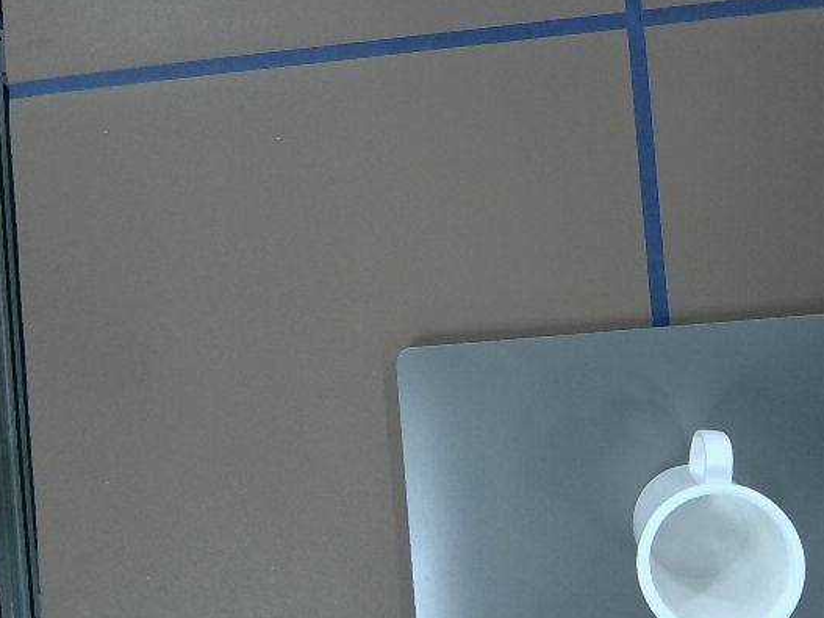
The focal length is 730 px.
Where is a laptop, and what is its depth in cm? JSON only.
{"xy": [518, 532], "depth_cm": 42.1}
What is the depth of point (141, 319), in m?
0.45
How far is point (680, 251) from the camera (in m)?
0.42
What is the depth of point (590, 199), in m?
0.43
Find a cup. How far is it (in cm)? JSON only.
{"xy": [720, 574], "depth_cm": 39.2}
